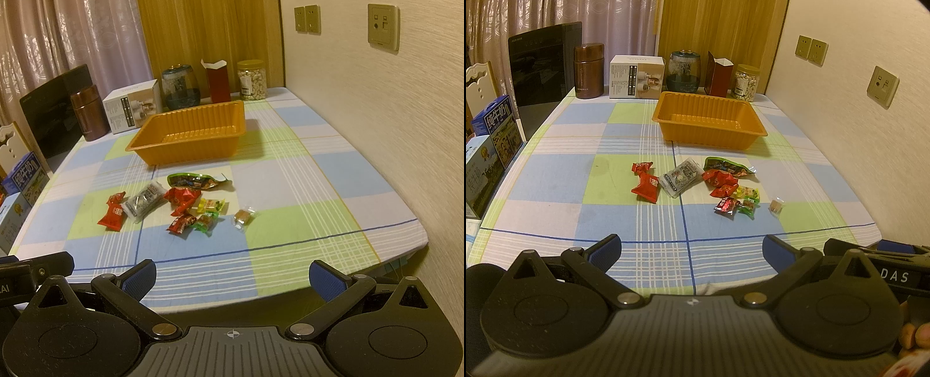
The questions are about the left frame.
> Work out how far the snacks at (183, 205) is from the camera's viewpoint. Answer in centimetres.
37.5 centimetres
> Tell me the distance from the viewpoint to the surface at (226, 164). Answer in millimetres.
493 millimetres
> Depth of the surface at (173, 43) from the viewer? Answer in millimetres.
720 millimetres
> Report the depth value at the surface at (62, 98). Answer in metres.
0.802 metres
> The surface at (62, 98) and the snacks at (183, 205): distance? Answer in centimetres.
91.7 centimetres
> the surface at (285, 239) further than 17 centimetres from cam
Yes
